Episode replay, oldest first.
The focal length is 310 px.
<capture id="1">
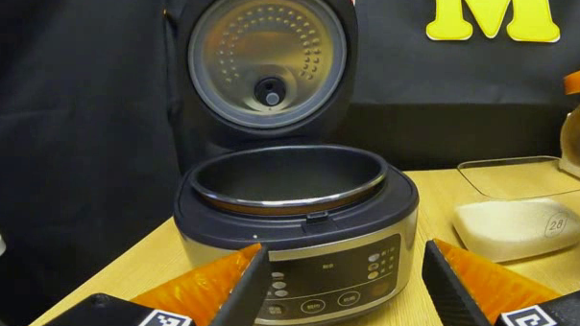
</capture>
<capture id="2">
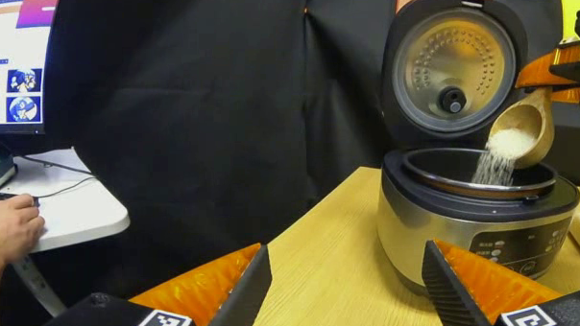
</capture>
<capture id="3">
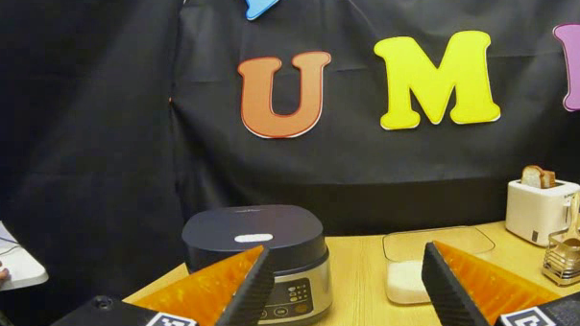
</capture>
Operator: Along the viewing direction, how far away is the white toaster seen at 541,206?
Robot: approx. 464 mm
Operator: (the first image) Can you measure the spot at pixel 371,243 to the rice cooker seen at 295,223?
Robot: approx. 51 mm
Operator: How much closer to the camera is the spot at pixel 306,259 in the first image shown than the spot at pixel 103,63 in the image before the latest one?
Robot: 417 mm
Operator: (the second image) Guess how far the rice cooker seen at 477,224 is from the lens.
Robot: approx. 199 mm
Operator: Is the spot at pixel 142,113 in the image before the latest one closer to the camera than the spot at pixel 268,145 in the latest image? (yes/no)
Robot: yes
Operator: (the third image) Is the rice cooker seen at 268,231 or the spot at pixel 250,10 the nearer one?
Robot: the rice cooker seen at 268,231
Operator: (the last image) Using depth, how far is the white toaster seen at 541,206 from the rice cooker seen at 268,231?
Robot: approx. 539 mm
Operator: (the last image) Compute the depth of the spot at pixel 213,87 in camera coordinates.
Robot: approx. 939 mm
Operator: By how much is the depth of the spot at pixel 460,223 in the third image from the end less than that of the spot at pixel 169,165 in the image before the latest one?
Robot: 415 mm
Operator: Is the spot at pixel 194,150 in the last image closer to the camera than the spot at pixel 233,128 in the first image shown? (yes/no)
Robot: no
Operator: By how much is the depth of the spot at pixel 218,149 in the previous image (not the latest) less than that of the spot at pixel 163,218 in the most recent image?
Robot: 148 mm
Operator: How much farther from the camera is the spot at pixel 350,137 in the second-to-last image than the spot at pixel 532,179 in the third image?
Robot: 341 mm
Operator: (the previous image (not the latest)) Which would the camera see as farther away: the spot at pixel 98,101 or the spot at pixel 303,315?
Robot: the spot at pixel 98,101
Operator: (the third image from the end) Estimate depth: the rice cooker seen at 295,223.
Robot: approx. 195 mm
